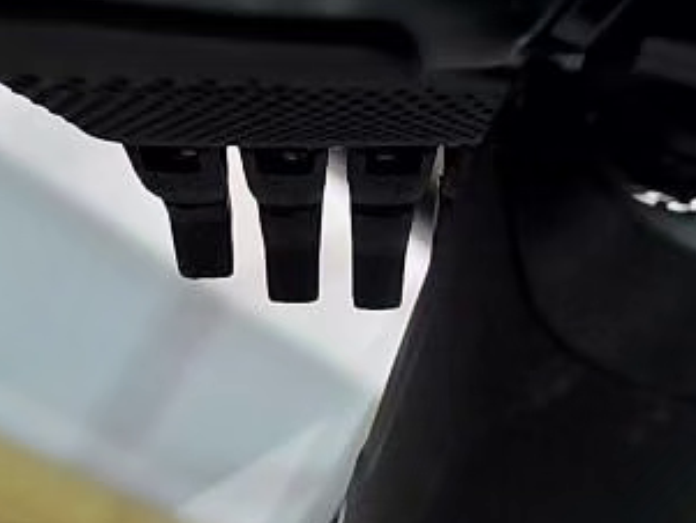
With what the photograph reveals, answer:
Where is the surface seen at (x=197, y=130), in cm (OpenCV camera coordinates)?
(-1.8, -1.6, 8.8)

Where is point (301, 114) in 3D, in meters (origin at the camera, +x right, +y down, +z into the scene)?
(-0.005, -0.017, 0.082)

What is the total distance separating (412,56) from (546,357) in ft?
0.093

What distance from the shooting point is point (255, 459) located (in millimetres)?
570

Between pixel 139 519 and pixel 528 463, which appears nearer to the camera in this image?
pixel 528 463

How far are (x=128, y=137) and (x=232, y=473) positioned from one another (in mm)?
510

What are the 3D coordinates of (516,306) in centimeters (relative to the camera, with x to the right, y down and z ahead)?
(1.5, 0.4, 6.2)

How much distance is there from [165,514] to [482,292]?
19.17 inches

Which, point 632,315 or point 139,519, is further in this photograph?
point 139,519

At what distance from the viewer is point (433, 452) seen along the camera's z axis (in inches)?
2.74

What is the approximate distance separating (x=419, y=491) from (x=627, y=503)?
20 mm

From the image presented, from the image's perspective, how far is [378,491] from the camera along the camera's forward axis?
7.7cm

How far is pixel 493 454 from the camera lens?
6.6 cm

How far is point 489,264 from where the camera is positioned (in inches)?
2.50

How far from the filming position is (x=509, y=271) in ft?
0.204

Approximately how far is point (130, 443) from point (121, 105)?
0.488 meters

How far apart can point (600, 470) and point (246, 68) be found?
4.9cm

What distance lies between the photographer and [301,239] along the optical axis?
0.160m

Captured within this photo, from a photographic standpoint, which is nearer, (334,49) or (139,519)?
(334,49)

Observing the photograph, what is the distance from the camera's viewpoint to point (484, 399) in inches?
2.56

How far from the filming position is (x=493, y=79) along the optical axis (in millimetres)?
65
